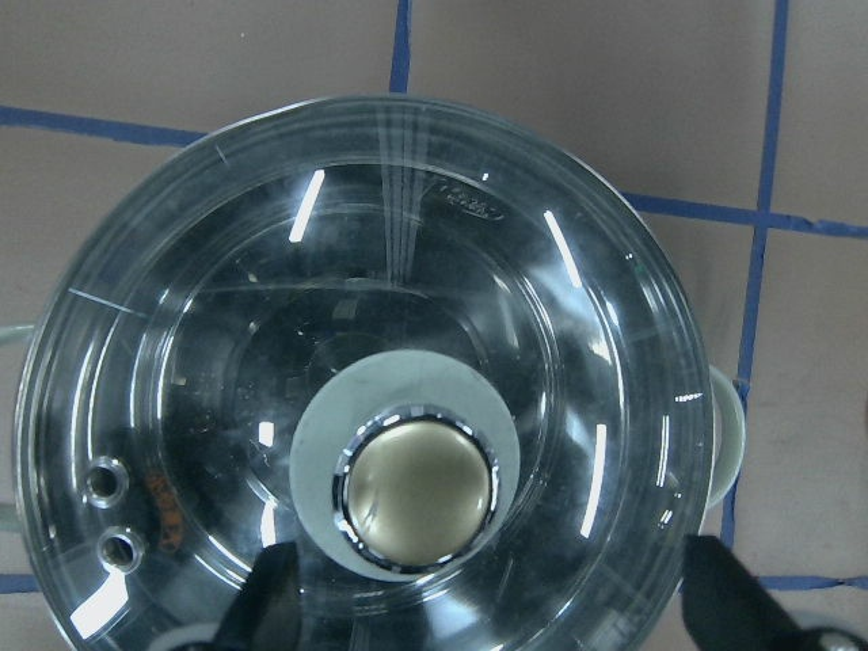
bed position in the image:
No bed in view
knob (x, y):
417,491
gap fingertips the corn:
Corn not visible
